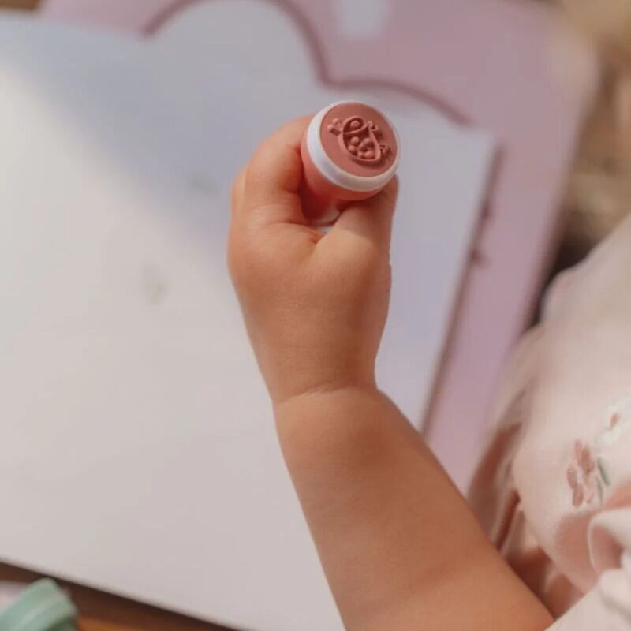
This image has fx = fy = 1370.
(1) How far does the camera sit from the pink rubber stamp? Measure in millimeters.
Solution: 351
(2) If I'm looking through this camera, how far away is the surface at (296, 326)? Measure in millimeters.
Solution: 370
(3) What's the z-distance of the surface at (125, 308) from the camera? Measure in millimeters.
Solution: 477
